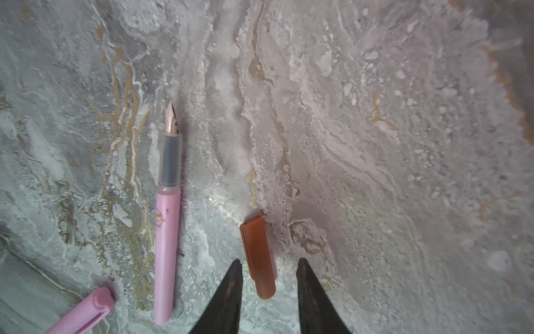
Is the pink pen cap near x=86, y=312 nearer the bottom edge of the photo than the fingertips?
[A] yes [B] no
A
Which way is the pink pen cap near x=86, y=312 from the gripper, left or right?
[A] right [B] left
B
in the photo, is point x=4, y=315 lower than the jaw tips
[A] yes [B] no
A
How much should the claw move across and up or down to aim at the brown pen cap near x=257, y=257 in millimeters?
Left by 6 mm, up by 1 mm
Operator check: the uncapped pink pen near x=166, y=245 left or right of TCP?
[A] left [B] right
A
